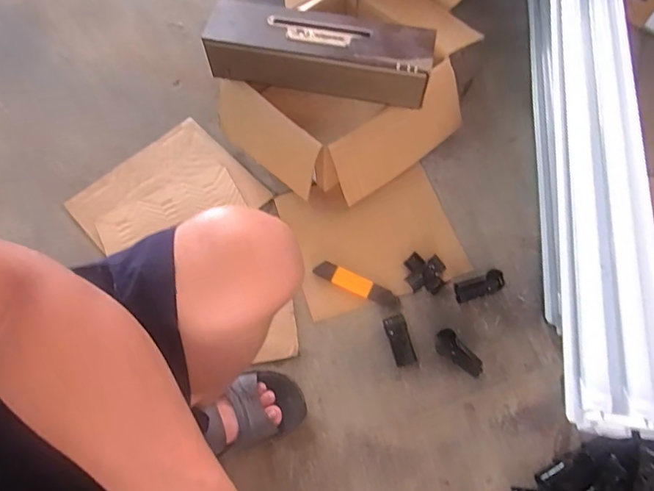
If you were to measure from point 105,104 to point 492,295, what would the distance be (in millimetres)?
889

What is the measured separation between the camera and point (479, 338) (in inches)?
29.22

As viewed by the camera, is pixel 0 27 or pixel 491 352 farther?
pixel 0 27

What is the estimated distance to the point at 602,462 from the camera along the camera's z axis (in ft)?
2.157

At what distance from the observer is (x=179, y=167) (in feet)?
2.846

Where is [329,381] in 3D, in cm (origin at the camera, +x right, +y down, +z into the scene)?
(0.4, 21.5, 70.6)

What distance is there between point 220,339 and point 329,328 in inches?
15.89

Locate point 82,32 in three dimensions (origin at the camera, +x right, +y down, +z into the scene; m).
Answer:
(-0.584, -0.507, 1.060)

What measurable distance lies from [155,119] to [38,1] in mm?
508

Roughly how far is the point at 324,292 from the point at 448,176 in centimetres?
34.7

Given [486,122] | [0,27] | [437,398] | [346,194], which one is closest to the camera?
[437,398]

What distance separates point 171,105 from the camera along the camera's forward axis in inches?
37.85

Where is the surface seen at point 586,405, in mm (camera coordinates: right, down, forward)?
(302, 186, 518)

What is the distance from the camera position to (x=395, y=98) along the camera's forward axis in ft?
2.492

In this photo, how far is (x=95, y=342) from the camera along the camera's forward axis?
28.7cm

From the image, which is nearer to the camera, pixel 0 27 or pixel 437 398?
pixel 437 398

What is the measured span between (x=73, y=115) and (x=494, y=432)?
3.322ft

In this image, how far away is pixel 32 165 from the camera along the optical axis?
87.0 centimetres

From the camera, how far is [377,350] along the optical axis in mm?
719

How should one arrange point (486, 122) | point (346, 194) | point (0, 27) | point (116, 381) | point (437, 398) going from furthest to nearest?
1. point (0, 27)
2. point (486, 122)
3. point (346, 194)
4. point (437, 398)
5. point (116, 381)

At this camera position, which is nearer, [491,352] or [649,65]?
[491,352]

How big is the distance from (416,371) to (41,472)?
0.511 meters

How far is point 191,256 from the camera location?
13.61 inches
